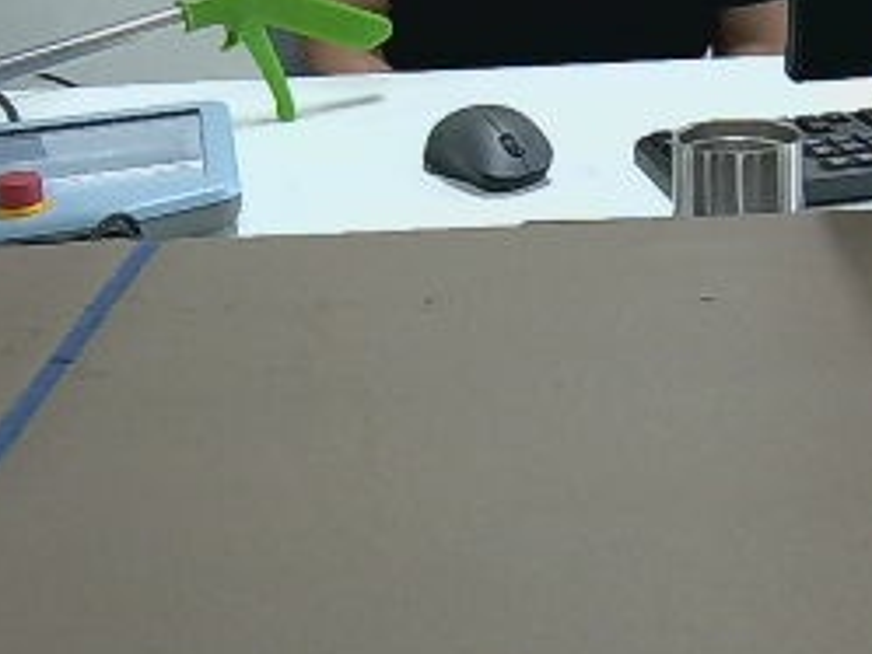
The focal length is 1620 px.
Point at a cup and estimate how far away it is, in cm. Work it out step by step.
Pixel: (733, 166)
Edges: (674, 167), (800, 167)
Size in the image = 800 - 674 = 126 px
Real size ≈ 5.4 cm
Depth = focal length · real size / size in the image = 1620 · 5.4 / 126 = 69.4 cm
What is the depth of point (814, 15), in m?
0.702
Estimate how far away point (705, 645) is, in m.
0.385
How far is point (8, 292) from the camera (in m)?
0.623
